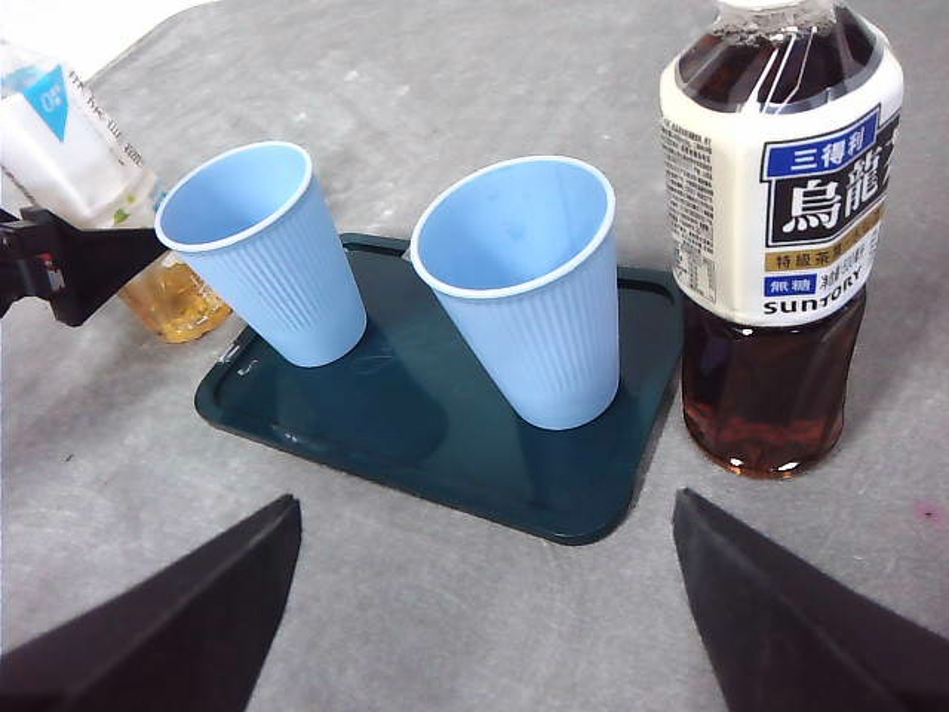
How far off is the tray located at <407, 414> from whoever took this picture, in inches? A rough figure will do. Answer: Its depth is about 14 in.
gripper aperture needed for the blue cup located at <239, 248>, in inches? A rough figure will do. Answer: I'd put it at 3 in.
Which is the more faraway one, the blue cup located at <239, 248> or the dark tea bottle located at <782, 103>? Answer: The blue cup is further.
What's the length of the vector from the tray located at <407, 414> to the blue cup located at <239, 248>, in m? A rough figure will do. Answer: Somewhere around 0.12 m.
